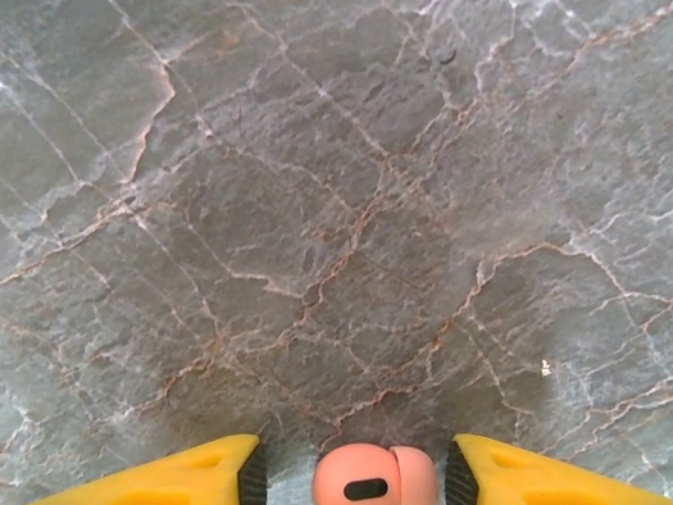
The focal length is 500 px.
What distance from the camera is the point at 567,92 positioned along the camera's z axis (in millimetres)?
75

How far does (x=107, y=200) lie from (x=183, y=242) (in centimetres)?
1.4

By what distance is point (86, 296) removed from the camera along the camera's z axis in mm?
87

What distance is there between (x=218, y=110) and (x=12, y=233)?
1.61 inches

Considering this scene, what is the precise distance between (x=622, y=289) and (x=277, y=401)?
2.47 inches

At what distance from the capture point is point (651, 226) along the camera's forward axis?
3.11 inches

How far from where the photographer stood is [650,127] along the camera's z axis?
7.5 centimetres

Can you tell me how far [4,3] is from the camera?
7.6 cm

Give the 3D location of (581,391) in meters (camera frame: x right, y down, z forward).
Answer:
(0.044, 0.025, 0.087)

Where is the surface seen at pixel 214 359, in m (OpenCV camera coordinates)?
(-0.021, 0.019, 0.089)

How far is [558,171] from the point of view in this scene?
78 millimetres

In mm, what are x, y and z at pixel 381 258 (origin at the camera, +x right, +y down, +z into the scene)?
(7, 1, 83)

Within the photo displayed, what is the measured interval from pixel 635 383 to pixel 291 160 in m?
0.071

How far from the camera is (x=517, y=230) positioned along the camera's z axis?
0.264 ft

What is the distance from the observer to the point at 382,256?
0.271 feet

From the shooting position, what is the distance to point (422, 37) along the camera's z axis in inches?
2.92

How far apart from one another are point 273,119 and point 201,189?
16mm

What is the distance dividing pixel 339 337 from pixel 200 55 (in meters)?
0.050
